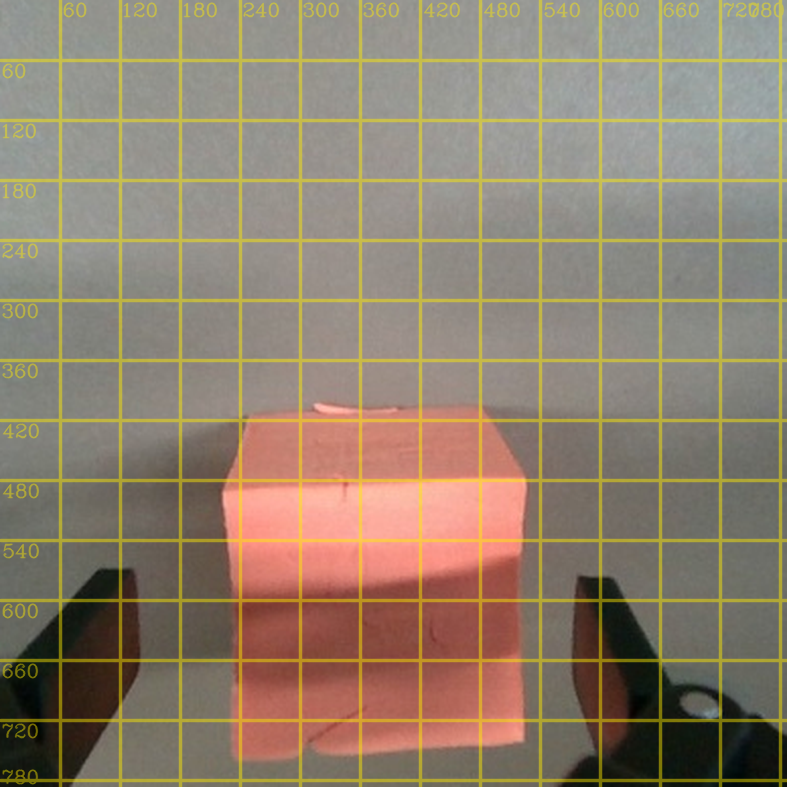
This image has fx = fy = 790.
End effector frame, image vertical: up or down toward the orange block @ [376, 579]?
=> up
